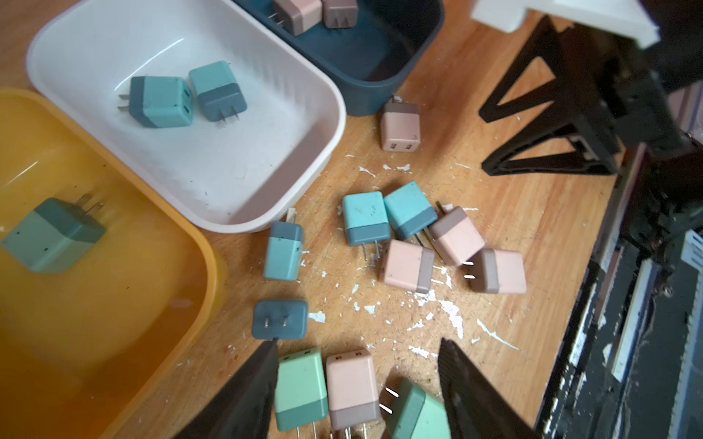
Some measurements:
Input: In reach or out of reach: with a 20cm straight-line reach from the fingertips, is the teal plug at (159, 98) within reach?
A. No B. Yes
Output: A. No
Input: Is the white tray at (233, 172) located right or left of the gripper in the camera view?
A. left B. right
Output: A. left
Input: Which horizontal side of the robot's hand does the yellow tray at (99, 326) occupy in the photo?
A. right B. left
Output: B. left
